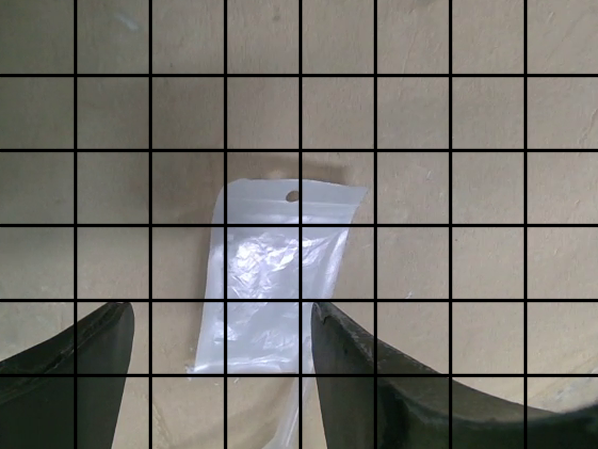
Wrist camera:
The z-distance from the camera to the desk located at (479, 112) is 20 cm.
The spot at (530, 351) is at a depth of 25 cm.
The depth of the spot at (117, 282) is 19 cm.
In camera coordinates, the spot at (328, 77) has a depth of 18 cm.
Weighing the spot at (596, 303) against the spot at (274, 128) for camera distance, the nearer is the spot at (274, 128).
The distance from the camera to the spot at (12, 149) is 16 cm.
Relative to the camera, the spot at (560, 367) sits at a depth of 26 cm.
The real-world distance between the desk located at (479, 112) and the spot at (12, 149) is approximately 19 cm.
